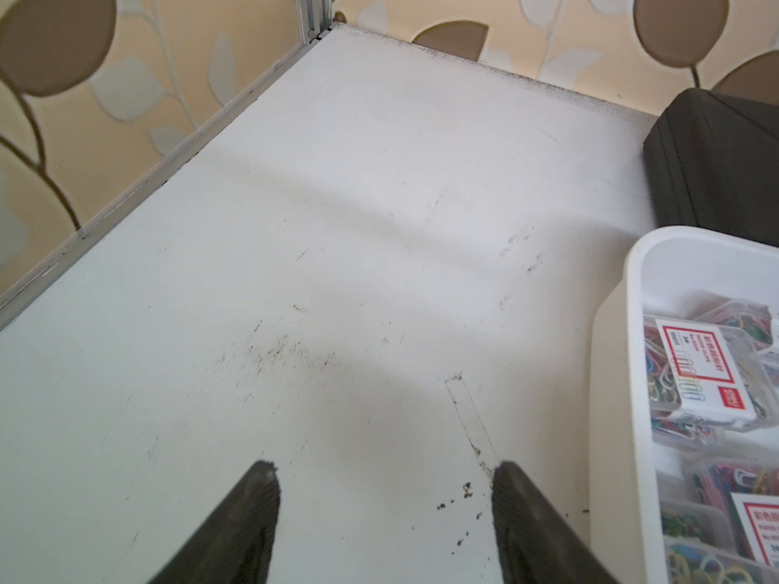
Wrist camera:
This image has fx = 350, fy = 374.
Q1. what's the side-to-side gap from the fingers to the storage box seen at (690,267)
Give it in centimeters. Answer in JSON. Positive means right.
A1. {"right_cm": 19.2}

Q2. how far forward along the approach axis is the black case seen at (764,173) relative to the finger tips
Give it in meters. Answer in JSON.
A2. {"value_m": 0.204}

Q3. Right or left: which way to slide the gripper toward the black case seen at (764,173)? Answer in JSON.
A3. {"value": "right"}

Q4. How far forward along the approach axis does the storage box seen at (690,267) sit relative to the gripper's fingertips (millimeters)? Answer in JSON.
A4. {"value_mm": 140}

